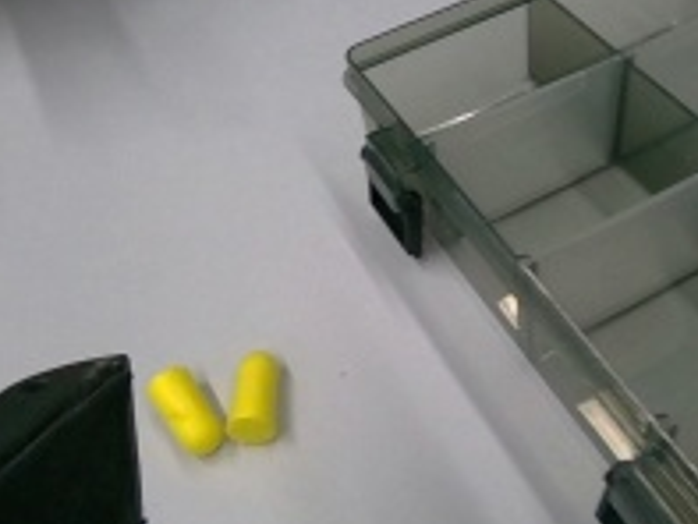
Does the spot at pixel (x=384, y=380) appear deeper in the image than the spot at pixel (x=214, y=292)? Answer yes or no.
no
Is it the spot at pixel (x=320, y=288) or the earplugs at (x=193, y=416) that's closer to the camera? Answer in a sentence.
The earplugs at (x=193, y=416) is nearer the lens.
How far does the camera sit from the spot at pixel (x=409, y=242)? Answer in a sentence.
It's 0.221 metres away.
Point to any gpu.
I can't tell, because I don't see any gpu.
